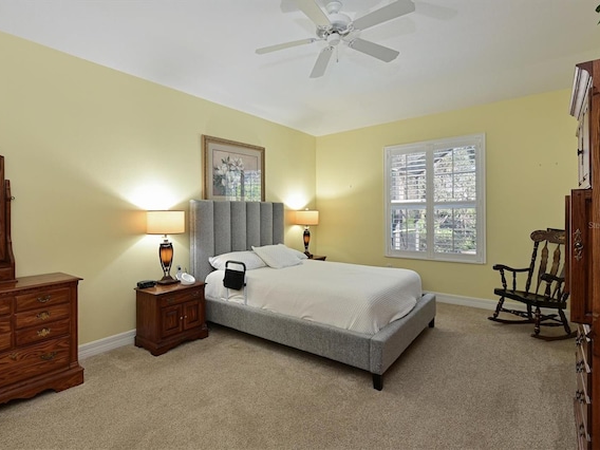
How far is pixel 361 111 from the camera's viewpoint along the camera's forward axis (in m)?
4.77

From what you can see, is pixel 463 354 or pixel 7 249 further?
pixel 463 354

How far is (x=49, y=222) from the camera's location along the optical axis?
2.78m

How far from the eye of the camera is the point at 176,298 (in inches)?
126

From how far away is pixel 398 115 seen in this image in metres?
4.95

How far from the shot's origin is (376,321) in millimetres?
2637

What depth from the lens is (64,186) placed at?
288cm

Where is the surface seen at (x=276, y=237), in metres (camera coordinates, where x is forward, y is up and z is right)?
(4.99, -0.19, -0.37)

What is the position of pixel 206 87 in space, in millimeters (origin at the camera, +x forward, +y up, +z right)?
(3771, 1599, -1089)

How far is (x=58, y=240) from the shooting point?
2.83 metres

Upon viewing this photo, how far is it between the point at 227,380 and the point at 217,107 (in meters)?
3.27

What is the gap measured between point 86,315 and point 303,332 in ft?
6.72

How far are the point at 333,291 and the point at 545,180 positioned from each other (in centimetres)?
322

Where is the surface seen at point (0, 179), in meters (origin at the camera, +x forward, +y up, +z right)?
(2.45, 0.35, -2.32)

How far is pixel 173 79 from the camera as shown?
11.6ft

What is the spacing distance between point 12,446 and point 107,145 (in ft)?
8.09

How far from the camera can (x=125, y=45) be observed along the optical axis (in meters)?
2.83

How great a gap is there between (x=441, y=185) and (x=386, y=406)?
11.4 feet

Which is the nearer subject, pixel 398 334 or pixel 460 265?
pixel 398 334

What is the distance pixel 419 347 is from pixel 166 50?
12.0 feet

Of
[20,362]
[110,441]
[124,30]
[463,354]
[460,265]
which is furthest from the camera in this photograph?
[460,265]

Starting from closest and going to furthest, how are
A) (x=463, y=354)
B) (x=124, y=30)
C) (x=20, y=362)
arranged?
1. (x=20, y=362)
2. (x=124, y=30)
3. (x=463, y=354)
